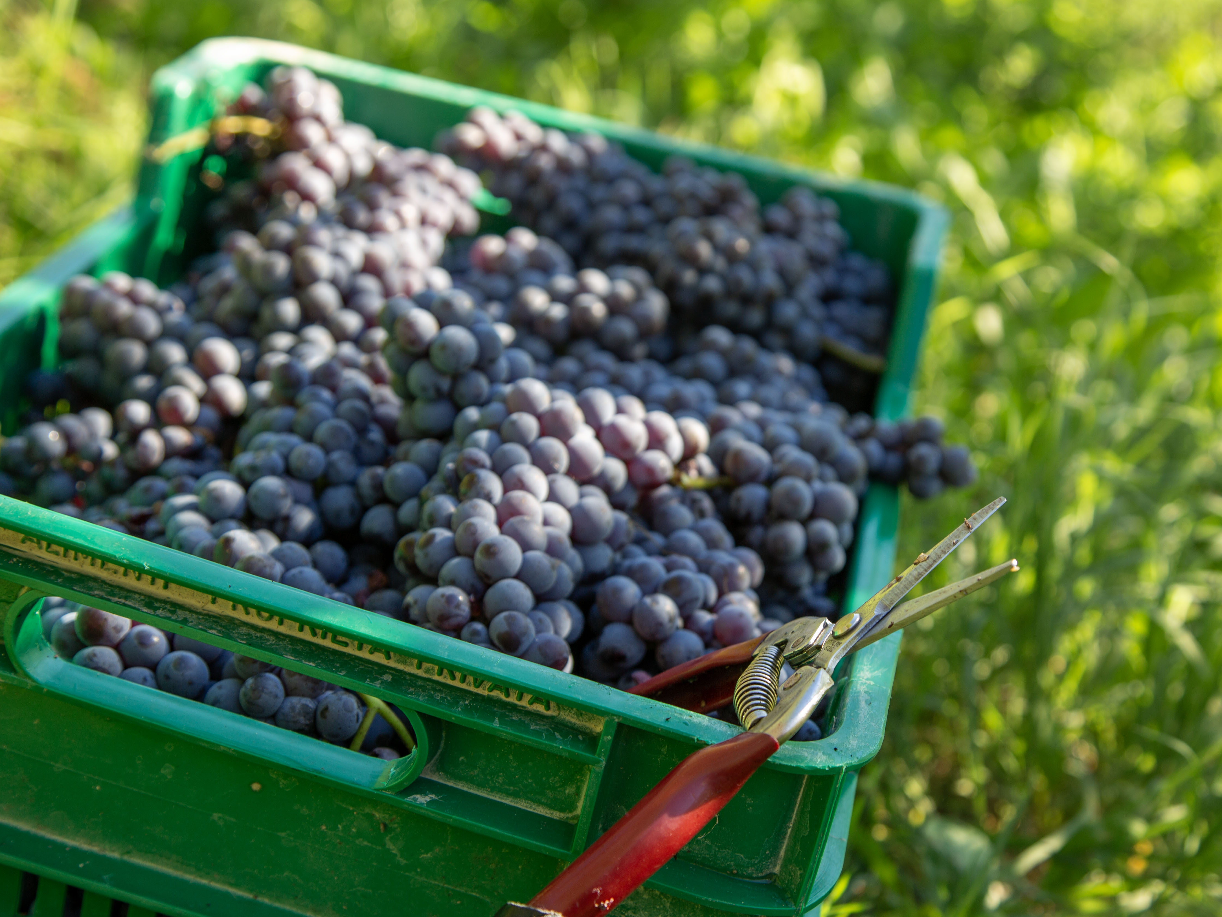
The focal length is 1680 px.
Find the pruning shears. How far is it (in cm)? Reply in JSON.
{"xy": [701, 773], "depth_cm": 41.4}
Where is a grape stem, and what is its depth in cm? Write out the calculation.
Pixel: (208, 133)
Edges: (146, 152), (270, 120)
Span in pixels = sqrt((270 - 146)**2 + (152 - 120)**2) = 128 px
Real span ~ 5.4 cm
Depth = focal length * real span / span in pixels = 1680 * 5.4 / 128 = 70.9 cm
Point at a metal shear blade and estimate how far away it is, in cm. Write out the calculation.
Pixel: (853, 637)
Edges: (751, 728), (1001, 498)
Span in pixels = sqrt((1001 - 751)**2 + (728 - 498)**2) = 340 px
Real span ~ 9.5 cm
Depth = focal length * real span / span in pixels = 1680 * 9.5 / 340 = 46.9 cm
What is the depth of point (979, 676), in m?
0.81
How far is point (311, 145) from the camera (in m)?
0.73
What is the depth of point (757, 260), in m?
0.74
